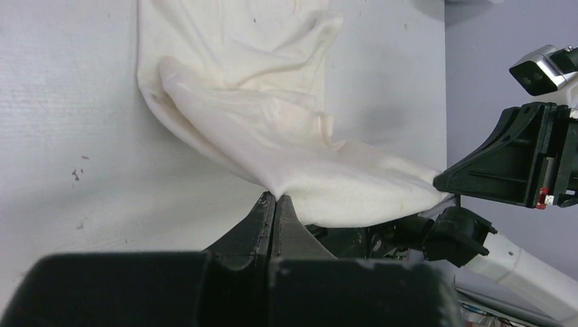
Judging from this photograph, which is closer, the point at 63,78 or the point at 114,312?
the point at 114,312

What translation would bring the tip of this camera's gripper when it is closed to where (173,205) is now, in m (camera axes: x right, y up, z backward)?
(-0.111, -0.022, -0.149)

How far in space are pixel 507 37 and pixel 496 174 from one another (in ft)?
1.713

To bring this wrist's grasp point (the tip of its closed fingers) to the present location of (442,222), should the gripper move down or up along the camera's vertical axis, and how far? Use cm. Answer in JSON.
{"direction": "down", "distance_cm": 7.4}

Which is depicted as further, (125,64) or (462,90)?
(462,90)

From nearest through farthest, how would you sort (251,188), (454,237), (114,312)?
(114,312) < (251,188) < (454,237)

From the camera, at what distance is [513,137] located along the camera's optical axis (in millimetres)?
282

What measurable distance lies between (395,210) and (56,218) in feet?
0.919

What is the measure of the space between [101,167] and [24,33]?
11.3 cm

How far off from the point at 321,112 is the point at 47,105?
0.966 feet

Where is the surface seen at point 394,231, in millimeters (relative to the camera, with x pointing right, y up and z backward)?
(199, -121, -548)

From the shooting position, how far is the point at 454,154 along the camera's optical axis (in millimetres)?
718

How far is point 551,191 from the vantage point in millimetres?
272

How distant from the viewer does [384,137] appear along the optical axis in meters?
0.540

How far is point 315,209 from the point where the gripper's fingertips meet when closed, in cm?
3.6

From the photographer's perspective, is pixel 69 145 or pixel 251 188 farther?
pixel 251 188

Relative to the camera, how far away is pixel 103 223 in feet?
0.850

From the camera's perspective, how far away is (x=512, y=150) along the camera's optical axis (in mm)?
288

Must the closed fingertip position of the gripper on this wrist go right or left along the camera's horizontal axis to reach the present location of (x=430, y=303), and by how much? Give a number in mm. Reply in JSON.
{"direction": "right", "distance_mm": 20}

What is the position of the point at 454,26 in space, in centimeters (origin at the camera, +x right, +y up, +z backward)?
(40.5, 34.1, -70.5)

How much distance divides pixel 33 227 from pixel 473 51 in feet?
2.759

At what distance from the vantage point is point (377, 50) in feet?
1.682

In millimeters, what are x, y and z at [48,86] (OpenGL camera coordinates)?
(-188, 63, -229)

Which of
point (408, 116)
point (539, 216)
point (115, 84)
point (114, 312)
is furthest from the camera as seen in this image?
point (539, 216)

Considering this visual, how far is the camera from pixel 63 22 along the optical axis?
0.233 metres

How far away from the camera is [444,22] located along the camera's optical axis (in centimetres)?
67.8

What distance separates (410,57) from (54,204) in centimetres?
61.2
